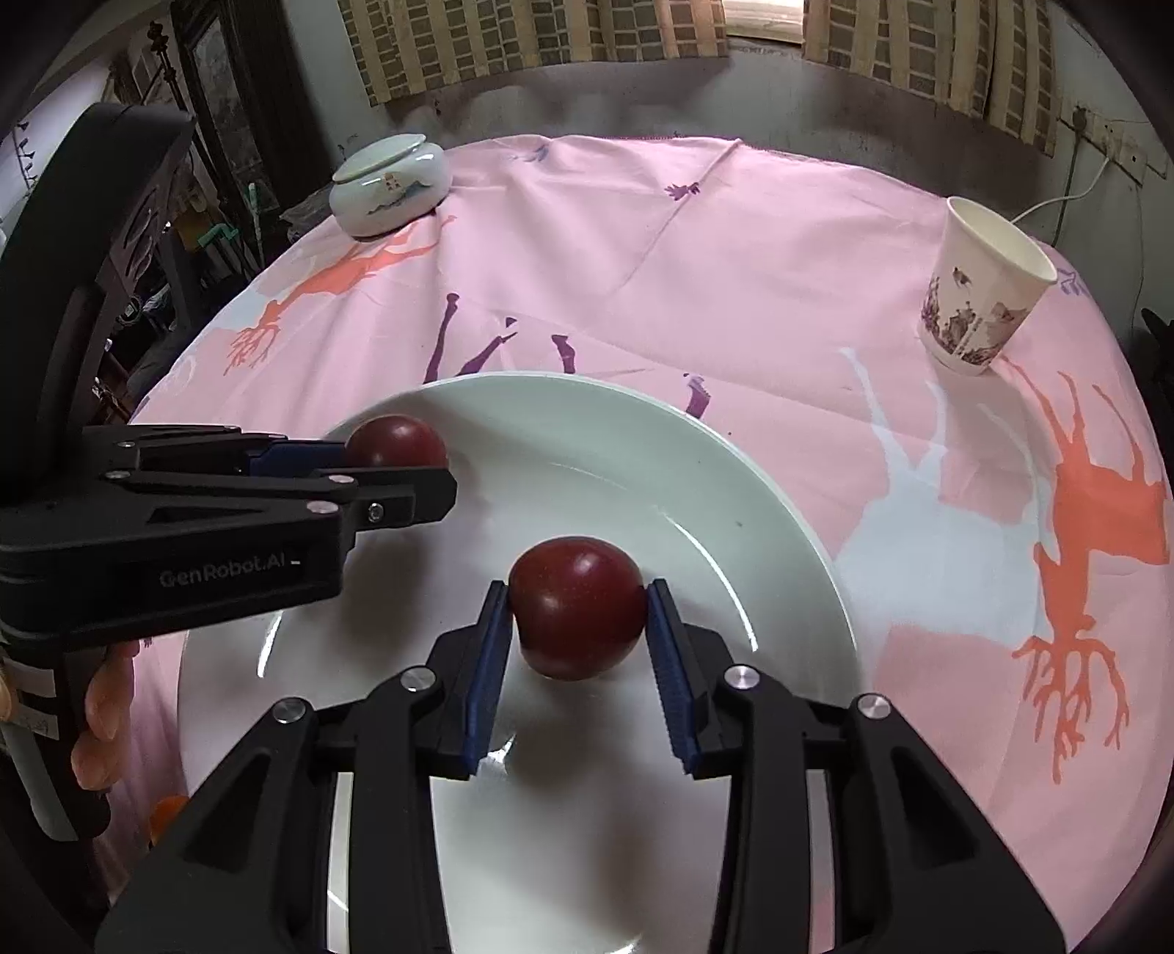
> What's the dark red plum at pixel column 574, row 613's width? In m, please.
Approximately 0.04 m.
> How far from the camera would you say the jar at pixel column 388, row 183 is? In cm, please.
Somewhere near 34 cm.
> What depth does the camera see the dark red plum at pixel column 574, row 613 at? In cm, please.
11 cm, roughly.
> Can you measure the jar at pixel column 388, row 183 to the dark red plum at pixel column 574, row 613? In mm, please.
Roughly 435 mm in a straight line.
